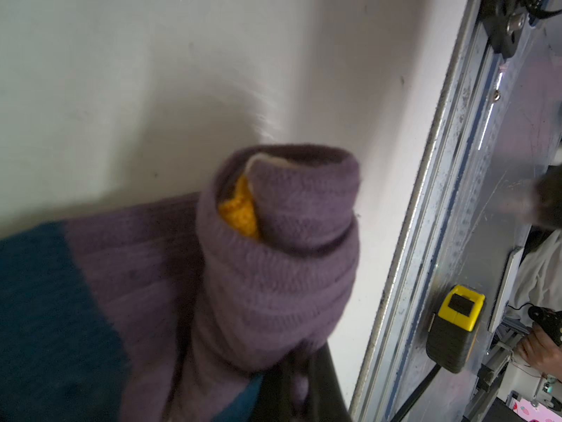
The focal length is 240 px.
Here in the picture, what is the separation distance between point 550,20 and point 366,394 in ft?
1.381

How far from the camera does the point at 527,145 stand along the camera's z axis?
30.6 cm

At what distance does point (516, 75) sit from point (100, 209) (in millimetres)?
352

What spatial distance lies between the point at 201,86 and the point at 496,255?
1.529 ft

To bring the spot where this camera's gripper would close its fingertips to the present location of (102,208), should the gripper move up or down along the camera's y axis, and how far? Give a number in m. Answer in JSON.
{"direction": "up", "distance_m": 0.052}

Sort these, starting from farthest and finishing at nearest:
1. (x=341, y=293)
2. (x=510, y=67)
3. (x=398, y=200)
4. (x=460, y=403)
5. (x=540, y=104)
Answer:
(x=460, y=403)
(x=540, y=104)
(x=510, y=67)
(x=398, y=200)
(x=341, y=293)

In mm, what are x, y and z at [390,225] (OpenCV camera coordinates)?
(78, 10, 160)

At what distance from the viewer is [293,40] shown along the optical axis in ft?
0.287

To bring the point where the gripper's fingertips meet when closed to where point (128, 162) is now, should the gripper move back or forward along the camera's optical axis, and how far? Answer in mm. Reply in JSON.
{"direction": "back", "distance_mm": 23}

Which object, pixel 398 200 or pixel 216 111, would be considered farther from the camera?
pixel 398 200

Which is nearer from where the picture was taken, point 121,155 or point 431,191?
point 121,155

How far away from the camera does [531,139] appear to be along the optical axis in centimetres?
31.1

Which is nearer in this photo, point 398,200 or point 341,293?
point 341,293

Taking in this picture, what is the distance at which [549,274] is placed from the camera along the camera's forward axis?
62.5cm

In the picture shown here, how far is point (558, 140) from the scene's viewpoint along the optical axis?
1.427 feet

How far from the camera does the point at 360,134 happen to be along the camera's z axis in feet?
0.393

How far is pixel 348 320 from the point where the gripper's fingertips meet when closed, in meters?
0.079

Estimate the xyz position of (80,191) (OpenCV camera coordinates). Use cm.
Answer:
(-5.2, -0.5, 6.7)

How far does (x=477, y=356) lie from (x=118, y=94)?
2.161 ft

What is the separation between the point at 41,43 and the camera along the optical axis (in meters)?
0.056

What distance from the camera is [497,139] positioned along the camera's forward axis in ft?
0.760

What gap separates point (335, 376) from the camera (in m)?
0.069

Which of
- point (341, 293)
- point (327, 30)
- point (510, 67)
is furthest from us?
point (510, 67)

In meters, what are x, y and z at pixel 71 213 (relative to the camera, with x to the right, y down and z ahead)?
(-0.055, 0.001, 0.067)

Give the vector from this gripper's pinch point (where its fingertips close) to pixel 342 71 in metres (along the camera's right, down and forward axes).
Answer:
(0.020, -0.109, 0.010)

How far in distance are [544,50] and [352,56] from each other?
0.338m

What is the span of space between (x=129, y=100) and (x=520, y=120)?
15.51 inches
